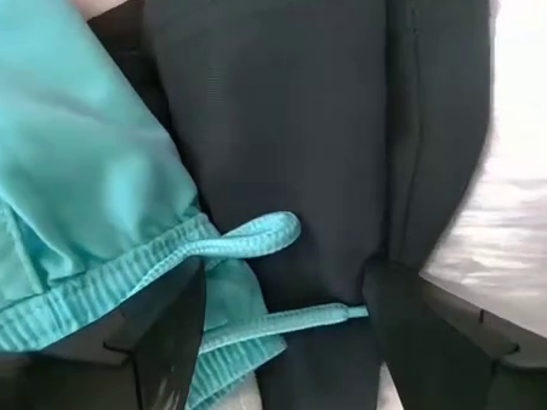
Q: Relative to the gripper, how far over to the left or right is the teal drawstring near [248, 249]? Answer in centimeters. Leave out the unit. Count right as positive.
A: -1.1
